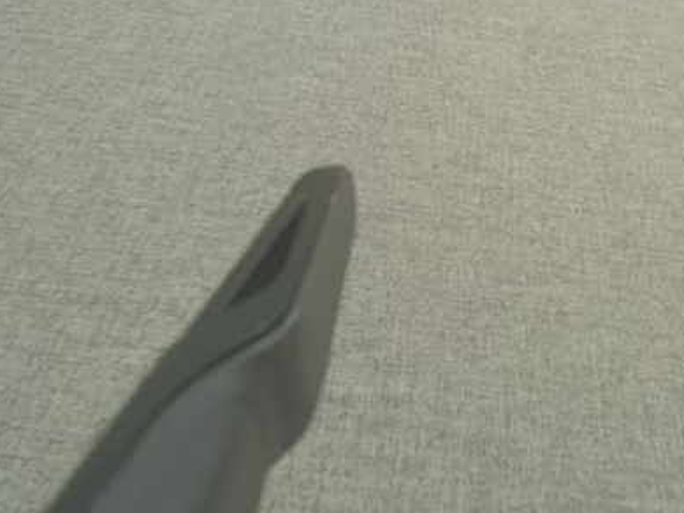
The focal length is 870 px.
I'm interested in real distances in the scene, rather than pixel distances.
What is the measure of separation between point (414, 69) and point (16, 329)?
0.149m

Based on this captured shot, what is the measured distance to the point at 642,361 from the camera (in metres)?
0.208

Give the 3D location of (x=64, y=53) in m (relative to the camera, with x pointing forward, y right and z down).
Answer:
(0.290, -0.089, -0.067)

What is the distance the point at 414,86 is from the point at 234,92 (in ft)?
0.190

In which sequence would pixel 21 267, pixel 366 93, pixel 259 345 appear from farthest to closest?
pixel 366 93 > pixel 21 267 > pixel 259 345

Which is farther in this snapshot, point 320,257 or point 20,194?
point 20,194

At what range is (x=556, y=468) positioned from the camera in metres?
0.190

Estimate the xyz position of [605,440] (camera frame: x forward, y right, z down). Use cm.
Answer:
(19.4, 6.0, 4.2)

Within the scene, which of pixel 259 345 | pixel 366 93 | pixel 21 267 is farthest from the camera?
pixel 366 93

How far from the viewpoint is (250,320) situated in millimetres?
85

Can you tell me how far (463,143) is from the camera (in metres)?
0.264

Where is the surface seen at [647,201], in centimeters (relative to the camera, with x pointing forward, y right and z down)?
(24.8, 9.2, -1.6)

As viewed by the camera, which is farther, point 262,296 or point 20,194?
point 20,194

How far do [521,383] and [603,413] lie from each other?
2.1cm

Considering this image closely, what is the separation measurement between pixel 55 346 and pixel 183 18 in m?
0.144

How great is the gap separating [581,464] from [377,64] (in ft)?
0.521

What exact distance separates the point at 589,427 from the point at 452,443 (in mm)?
32

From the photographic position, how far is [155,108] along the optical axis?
0.269 meters

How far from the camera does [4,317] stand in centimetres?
21.4

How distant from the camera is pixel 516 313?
218 millimetres

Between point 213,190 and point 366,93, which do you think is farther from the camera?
point 366,93

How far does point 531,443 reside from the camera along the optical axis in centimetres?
19.4

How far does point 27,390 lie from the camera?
20.1cm
